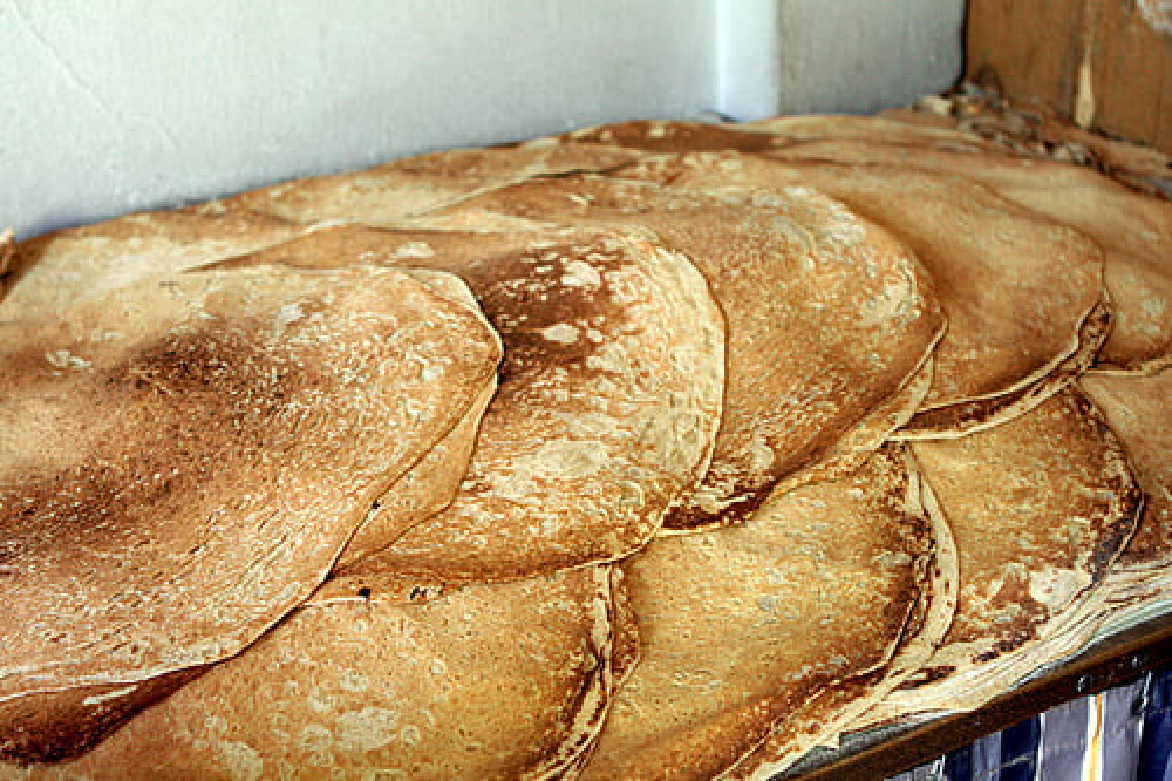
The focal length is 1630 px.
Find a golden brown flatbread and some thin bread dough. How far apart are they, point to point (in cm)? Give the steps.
Golden brown flatbread: at (561, 395), depth ~ 133.7 cm
Thin bread dough: at (765, 315), depth ~ 143.4 cm
Offset in the image plane ~ 19.1 cm
Depth offset = 143.4 - 133.7 = 9.7 cm
Distance = sqrt(offset in the image plane**2 + depth offset**2) = sqrt(19.1**2 + 9.7**2) = 21.4 cm
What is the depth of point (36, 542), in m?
1.217
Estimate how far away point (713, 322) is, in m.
1.410
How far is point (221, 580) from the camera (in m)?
1.182
